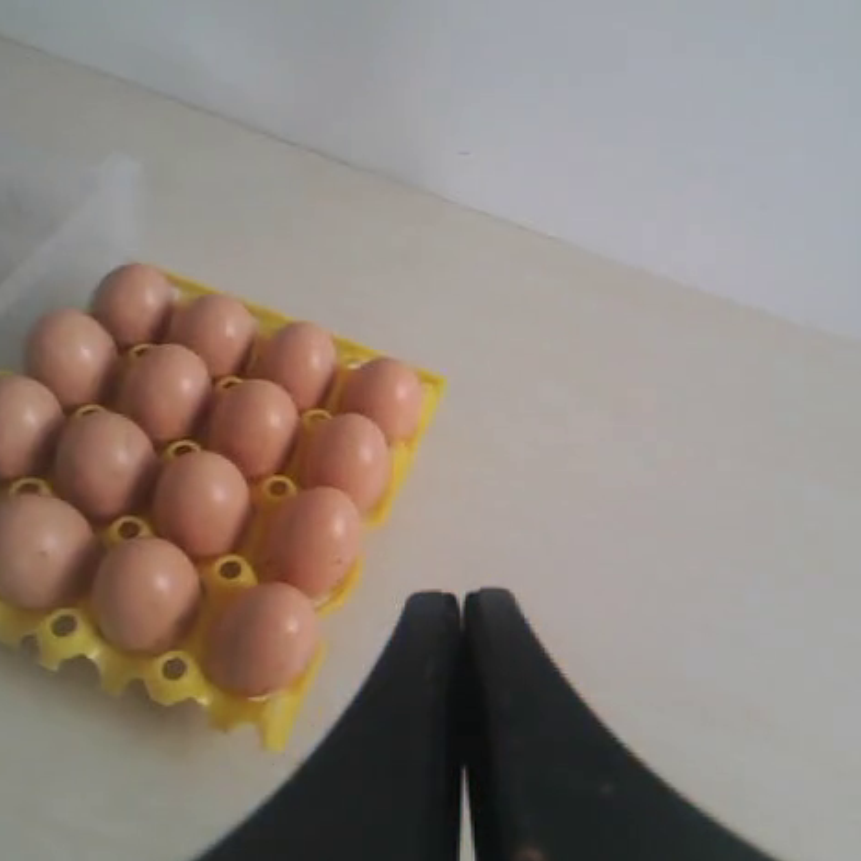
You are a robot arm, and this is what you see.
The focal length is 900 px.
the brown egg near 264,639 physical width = 4.1 centimeters
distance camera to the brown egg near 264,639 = 35.6 centimeters
